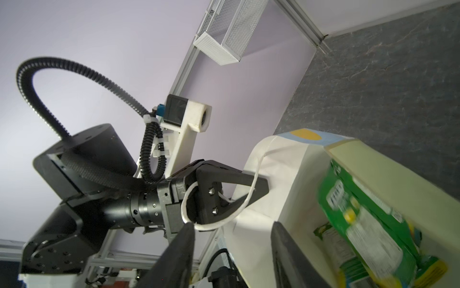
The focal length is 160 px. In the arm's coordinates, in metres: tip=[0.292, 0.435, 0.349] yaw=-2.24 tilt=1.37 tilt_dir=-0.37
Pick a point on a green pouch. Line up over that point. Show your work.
Green pouch: pixel (360, 212)
Going straight down, the gripper lands at: (419, 274)
Offset right in the picture ≈ 0.020 m (as if seen from straight overhead; perspective puts the point's pixel left of the landing spot)
Offset up in the picture ≈ 0.039 m
Picture right, in the arm's axes = (cos(yaw), sin(yaw)) = (cos(-2.24), sin(-2.24)) = (-0.620, -0.784)
Picture up, in the arm's axes = (-sin(yaw), cos(yaw)) = (0.784, -0.620)
Move = offset right · picture right + offset up · picture up = 0.020 · (-0.620, -0.784) + 0.039 · (0.784, -0.620) = (0.018, -0.040) m
New position = tip + move = (0.292, 0.435) + (0.018, -0.040) = (0.310, 0.395) m
Length of the move = √(0.018² + (-0.040)²) = 0.044 m
Lined up to begin with (within 0.02 m)? 0.044 ≥ 0.02, so no
